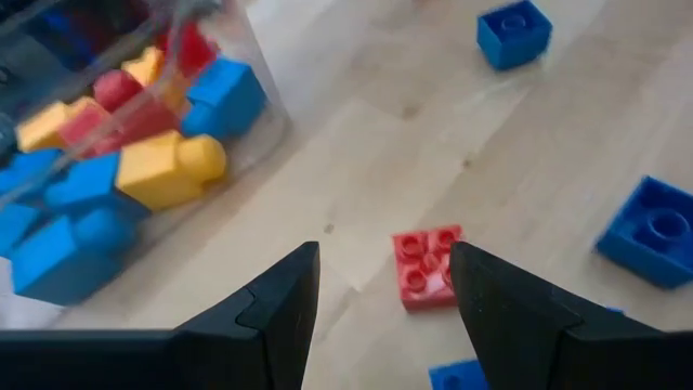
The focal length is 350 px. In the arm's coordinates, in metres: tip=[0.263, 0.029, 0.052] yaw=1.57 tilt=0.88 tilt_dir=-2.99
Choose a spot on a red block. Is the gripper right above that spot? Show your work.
Red block: at (422, 247)
Spot straight below the gripper: (397, 308)
Offset right in the picture ~ 0.014 m
Offset up in the picture ~ 0.023 m
Picture right, in the arm's axes = (cos(yaw), sin(yaw)) = (cos(1.57), sin(1.57)) = (0.001, 1.000)
Picture up, in the arm's axes = (-sin(yaw), cos(yaw)) = (-1.000, 0.001)
Move = offset right * picture right + offset up * picture up = 0.014 * (0.001, 1.000) + 0.023 * (-1.000, 0.001) = (-0.023, 0.014) m
Target = tip + move = (0.263, 0.029) + (-0.023, 0.014) = (0.240, 0.043) m
Distance to move = sqrt((-0.023)**2 + 0.014**2) = 0.027 m
Lined up (within 0.02 m)? 0.027 >= 0.02, so no
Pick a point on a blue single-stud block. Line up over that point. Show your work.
Blue single-stud block: at (513, 27)
Spot straight below the gripper: (397, 308)
Offset right in the picture ~ 0.084 m
Offset up in the picture ~ 0.158 m
Picture right, in the arm's axes = (cos(yaw), sin(yaw)) = (cos(1.57), sin(1.57)) = (0.001, 1.000)
Picture up, in the arm's axes = (-sin(yaw), cos(yaw)) = (-1.000, 0.001)
Move = offset right * picture right + offset up * picture up = 0.084 * (0.001, 1.000) + 0.158 * (-1.000, 0.001) = (-0.158, 0.084) m
Target = tip + move = (0.263, 0.029) + (-0.158, 0.084) = (0.105, 0.113) m
Distance to move = sqrt((-0.158)**2 + 0.084**2) = 0.179 m
Already lined up (within 0.02 m)? 0.179 >= 0.02, so no
